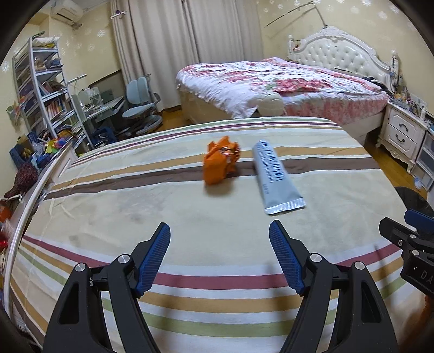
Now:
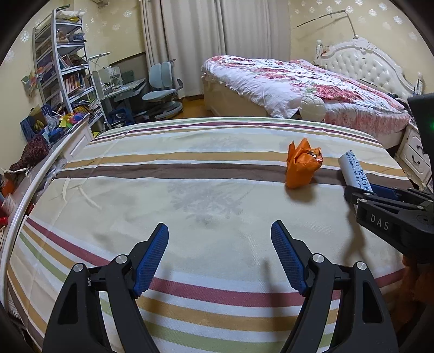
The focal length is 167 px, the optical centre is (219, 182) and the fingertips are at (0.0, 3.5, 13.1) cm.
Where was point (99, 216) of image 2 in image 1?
[73, 223]
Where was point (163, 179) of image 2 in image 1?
[115, 190]
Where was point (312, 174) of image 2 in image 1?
[222, 168]
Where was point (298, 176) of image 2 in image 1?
[209, 173]
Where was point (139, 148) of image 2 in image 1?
[103, 167]
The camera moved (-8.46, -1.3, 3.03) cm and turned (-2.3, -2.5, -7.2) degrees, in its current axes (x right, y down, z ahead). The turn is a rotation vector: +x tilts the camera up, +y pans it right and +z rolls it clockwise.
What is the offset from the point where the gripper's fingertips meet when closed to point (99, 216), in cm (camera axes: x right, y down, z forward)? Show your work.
Match in image 1: (73, 223)
Lens distortion: too large to triangulate
Depth ~ 16.9 cm
Right of the camera ~ -15.2 cm
Down from the camera ~ 4.3 cm
Offset = (right, down, depth) - fingertips = (-15.2, 4.3, 16.9) - (0.0, 3.5, 13.1) = (-15.2, 0.8, 3.8) cm
If I closed now, would that point be between the fingertips? no
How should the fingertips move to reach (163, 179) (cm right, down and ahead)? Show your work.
Match in image 1: (115, 190)
Lens distortion: too large to triangulate
Depth ~ 21.0 cm
Right of the camera ~ -7.4 cm
Down from the camera ~ -0.4 cm
Offset = (right, down, depth) - fingertips = (-7.4, -0.4, 21.0) - (0.0, 3.5, 13.1) = (-7.4, -3.9, 7.9) cm
If I closed now, would that point be between the fingertips? no
